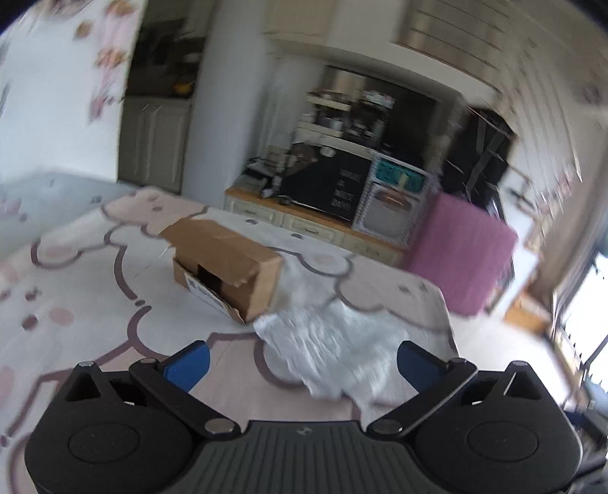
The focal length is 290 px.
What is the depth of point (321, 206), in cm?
207.6
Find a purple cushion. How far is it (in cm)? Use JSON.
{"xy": [461, 249], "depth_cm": 168.9}
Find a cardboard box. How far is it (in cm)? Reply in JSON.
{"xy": [231, 271], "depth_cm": 29.0}
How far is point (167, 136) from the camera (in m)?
1.969
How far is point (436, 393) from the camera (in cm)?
7.4
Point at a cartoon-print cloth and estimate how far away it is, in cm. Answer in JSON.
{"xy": [94, 290], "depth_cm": 30.9}
